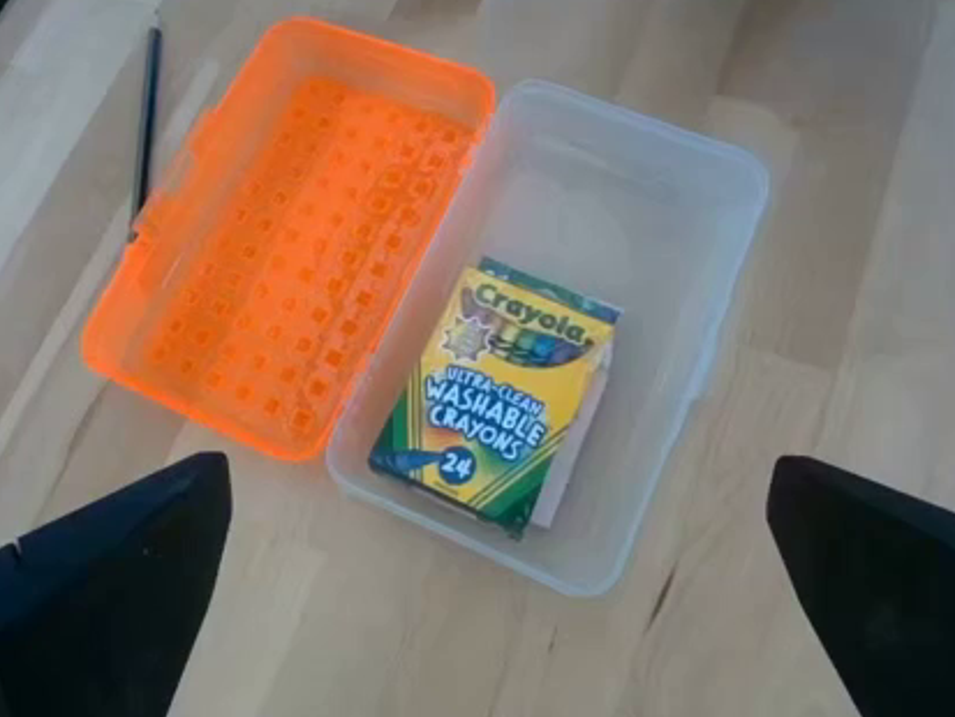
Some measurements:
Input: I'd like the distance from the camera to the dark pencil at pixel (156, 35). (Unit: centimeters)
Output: 44.7
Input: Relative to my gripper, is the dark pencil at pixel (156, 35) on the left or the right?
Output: left
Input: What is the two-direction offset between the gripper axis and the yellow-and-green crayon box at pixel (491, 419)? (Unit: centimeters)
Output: 1.6 right; 7.0 down
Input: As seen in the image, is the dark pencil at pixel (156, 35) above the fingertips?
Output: yes
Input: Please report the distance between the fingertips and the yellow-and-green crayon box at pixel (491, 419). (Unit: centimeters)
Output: 20.4
